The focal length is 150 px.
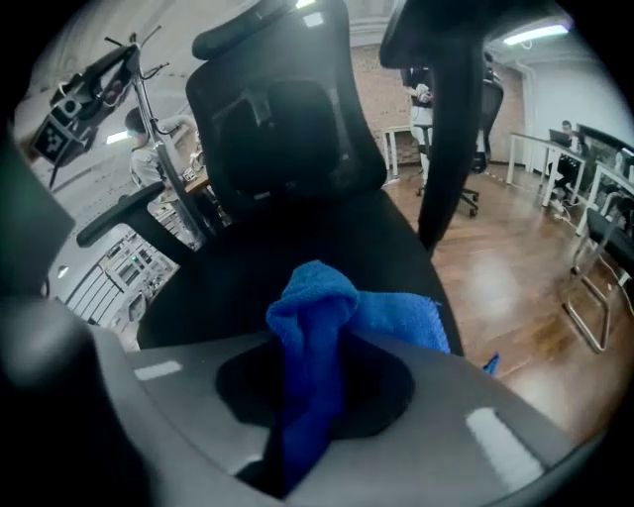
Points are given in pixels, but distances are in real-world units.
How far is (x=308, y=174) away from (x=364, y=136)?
0.155m

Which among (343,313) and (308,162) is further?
(308,162)

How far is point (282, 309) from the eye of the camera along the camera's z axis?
80 mm

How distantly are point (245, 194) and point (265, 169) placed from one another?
3.75 inches

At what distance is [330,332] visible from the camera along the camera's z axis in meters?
0.083

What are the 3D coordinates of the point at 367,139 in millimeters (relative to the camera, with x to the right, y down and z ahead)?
(108, -254, 281)

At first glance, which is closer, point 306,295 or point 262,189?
point 306,295

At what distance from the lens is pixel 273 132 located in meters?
0.267

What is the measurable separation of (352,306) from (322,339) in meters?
0.026

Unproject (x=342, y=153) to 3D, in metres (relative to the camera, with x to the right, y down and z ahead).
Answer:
(0.052, -0.220, 0.298)

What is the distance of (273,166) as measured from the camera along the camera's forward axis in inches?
12.47

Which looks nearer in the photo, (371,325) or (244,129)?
(371,325)

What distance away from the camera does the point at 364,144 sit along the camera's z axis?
0.939 feet

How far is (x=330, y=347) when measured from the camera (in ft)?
0.262

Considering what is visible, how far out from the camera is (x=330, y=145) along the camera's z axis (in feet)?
0.936

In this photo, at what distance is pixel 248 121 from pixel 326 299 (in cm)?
39.4

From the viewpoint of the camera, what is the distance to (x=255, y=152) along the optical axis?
0.296 m
